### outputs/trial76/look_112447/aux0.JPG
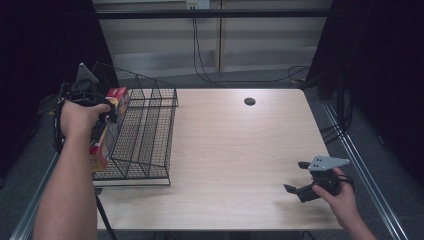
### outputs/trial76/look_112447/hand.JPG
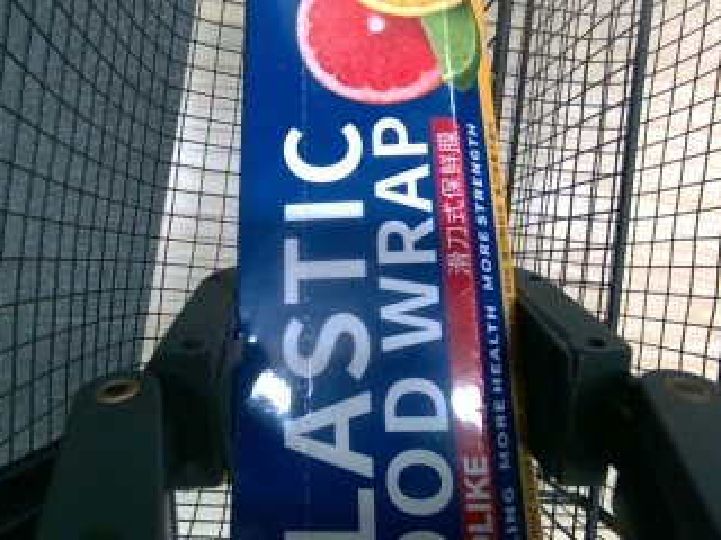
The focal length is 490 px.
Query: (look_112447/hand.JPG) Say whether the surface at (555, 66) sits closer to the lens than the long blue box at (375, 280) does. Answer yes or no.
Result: no
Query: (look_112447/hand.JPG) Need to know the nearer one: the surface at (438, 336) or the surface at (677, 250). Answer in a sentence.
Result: In the depth comparison of the surface at (438, 336) and the surface at (677, 250), the closer one is the surface at (438, 336).
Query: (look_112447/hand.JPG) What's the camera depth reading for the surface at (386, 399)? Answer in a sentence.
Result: The picture puts the surface at (386, 399) at a depth of 7.7 centimeters.
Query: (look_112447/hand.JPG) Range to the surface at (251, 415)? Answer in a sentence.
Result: The surface at (251, 415) appears at a camera distance of 7.8 centimeters.
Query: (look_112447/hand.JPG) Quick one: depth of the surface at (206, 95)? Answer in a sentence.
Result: The camera is separated from the surface at (206, 95) by 29.0 centimeters.
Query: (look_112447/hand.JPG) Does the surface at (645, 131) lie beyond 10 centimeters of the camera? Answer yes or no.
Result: yes
